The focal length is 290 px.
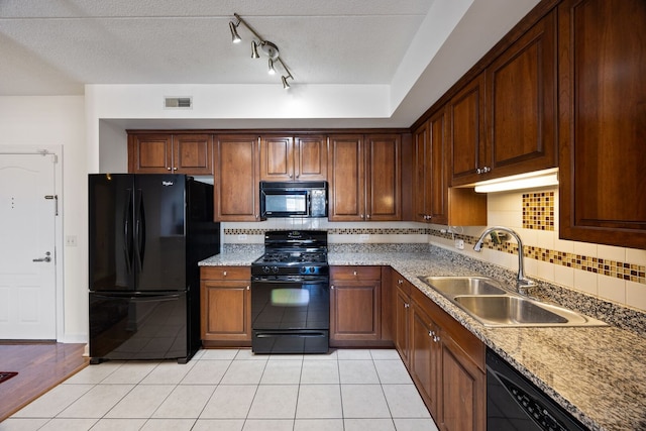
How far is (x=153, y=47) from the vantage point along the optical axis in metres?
2.16

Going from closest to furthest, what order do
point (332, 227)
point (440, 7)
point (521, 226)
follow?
1. point (440, 7)
2. point (521, 226)
3. point (332, 227)

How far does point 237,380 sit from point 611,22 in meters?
2.97

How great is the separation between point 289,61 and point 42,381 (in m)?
3.34

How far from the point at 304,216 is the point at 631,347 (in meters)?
2.46

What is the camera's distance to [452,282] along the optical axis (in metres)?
2.16

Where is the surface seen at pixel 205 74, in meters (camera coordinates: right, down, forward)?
(-1.05, -1.27, 2.56)

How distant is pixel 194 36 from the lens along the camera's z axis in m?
2.03

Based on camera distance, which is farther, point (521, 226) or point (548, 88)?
point (521, 226)

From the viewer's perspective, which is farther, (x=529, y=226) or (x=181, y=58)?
(x=181, y=58)

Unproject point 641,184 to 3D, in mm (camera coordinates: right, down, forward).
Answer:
(980, -96, 879)

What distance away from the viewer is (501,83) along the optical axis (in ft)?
5.18

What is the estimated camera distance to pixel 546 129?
4.09ft

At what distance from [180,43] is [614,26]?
2.42 m

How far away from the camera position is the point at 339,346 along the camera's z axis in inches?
113

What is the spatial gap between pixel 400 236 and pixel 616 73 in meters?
2.61

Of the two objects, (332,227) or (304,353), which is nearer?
(304,353)

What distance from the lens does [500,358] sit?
1.11 meters

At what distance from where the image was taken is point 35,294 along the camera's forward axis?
10.0 feet

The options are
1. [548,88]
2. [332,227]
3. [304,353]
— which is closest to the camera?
[548,88]

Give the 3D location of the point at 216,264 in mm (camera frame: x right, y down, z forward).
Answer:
(-1045, 485, 2805)

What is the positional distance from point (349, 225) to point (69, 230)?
305 cm

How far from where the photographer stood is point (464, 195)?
7.50 feet
